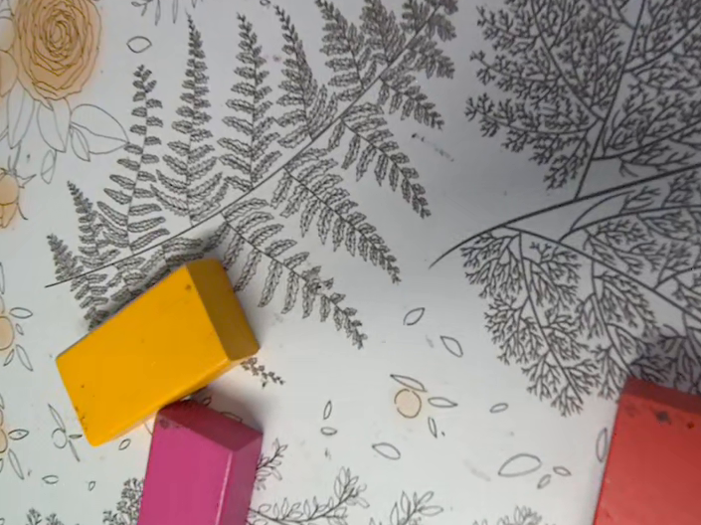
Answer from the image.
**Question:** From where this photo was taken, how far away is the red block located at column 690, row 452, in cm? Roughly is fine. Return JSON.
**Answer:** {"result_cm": 14}

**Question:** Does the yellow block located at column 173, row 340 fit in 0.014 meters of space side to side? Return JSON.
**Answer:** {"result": false}

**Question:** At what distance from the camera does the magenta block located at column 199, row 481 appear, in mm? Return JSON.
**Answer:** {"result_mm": 188}

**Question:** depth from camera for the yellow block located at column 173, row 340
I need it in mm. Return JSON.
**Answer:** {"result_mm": 188}

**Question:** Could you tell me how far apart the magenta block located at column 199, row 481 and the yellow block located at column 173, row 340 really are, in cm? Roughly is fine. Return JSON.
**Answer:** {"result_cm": 4}

